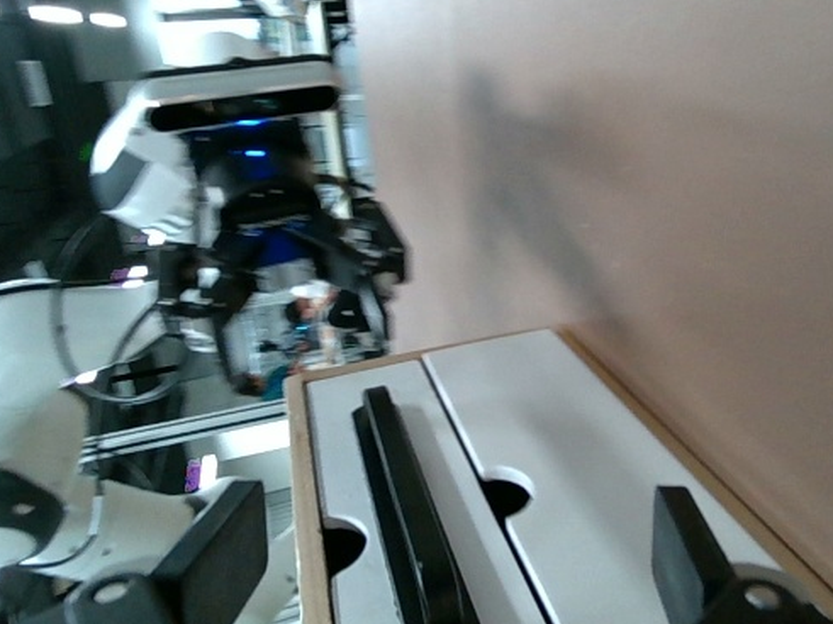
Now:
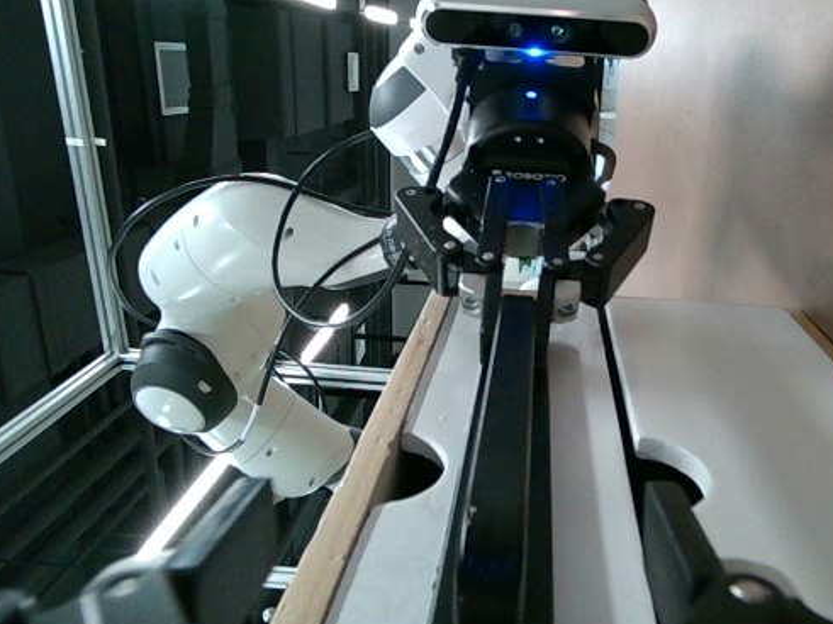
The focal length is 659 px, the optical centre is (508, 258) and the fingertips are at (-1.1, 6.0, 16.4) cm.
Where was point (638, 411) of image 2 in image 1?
[475, 446]
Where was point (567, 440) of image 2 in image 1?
[438, 482]
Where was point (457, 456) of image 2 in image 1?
[371, 522]
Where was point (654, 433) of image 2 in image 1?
[488, 456]
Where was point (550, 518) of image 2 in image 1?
[443, 544]
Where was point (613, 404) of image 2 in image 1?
[458, 446]
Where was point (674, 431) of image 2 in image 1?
[502, 455]
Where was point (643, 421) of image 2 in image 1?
[481, 453]
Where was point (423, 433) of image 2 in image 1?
[337, 513]
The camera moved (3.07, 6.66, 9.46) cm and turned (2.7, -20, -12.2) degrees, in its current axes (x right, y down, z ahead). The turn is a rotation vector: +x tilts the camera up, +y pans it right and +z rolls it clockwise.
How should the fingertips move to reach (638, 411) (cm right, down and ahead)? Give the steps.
Match in image 1: (475, 446)
Lens distortion: small
Without the rotation = (475, 446) rotated by (-2.7, 20, 12.2) degrees = (665, 501)
Disparity in y = 501 - 411 = 90 px
Pixels from centre = 501 - 258 = 243 px
Depth = (focal length * move down - pixels from centre * move ahead) / disparity = (659 * 6.66 - 243 * 9.46) / 90 = (4388.94 - 2298.78) / 90 = 2090.16 / 90 = 23.2 cm
Right of the camera = (x - centre x) * depth / focal length = (638 - 508) * 23.2 / 659 = 4.6 cm
Down from the camera = (y - centre y) * depth / focal length = (411 - 258) * 23.2 / 659 = 5.4 cm
From the fingertips = (right, down, depth) - fingertips = (4.6, 5.4, 23.2) - (-1.1, 6.0, 16.4) = (5.7, -0.6, 6.8) cm
Between the fingers? no
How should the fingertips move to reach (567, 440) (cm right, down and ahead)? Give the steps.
Match in image 1: (438, 482)
Lens distortion: small
Without the rotation = (438, 482) rotated by (-2.7, 20, 12.2) degrees = (619, 525)
Disparity in y = 525 - 440 = 85 px
Pixels from centre = 525 - 258 = 267 px
Depth = (focal length * move down - pixels from centre * move ahead) / disparity = (659 * 6.66 - 267 * 9.46) / 85 = (4388.94 - 2525.82) / 85 = 1863.12 / 85 = 21.9 cm
Right of the camera = (x - centre x) * depth / focal length = (567 - 508) * 21.9 / 659 = 2.0 cm
Down from the camera = (y - centre y) * depth / focal length = (440 - 258) * 21.9 / 659 = 6.0 cm
From the fingertips = (right, down, depth) - fingertips = (2.0, 6.0, 21.9) - (-1.1, 6.0, 16.4) = (3.1, 0.0, 5.5) cm
Between the fingers? no
